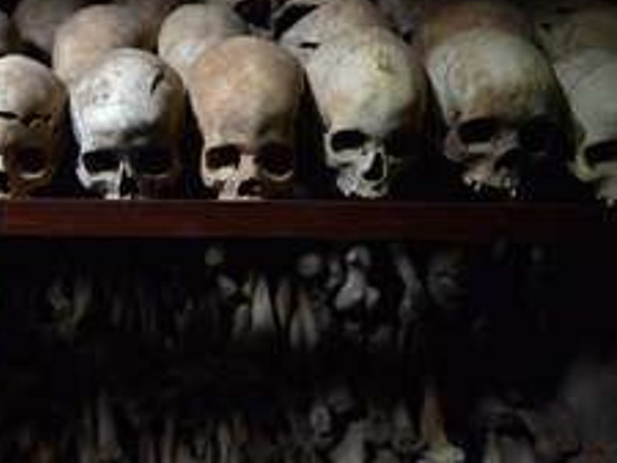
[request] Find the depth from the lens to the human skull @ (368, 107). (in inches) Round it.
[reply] approx. 67 inches
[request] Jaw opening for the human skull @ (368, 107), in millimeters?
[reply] approx. 112 millimeters
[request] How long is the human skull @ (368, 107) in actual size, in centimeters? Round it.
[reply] approx. 18 centimeters
